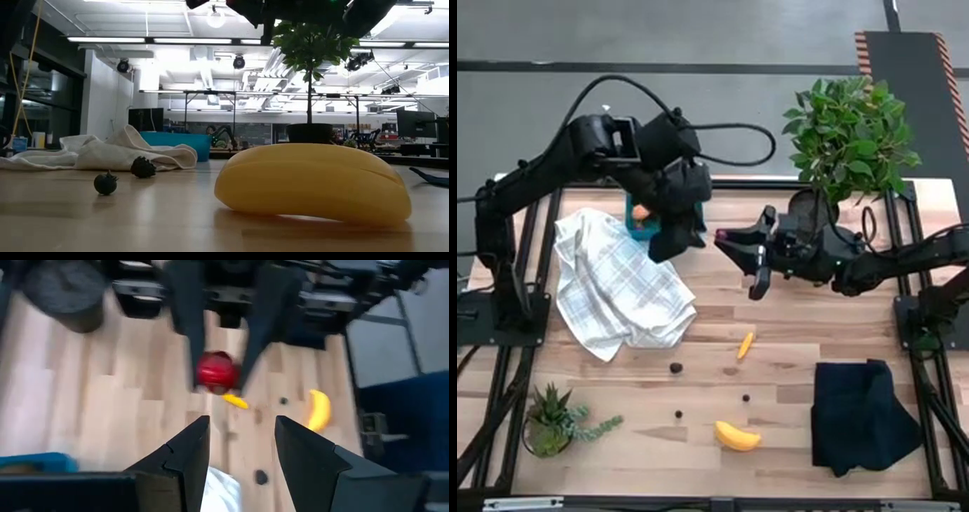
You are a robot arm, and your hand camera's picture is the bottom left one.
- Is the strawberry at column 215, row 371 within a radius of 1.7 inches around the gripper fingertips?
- yes
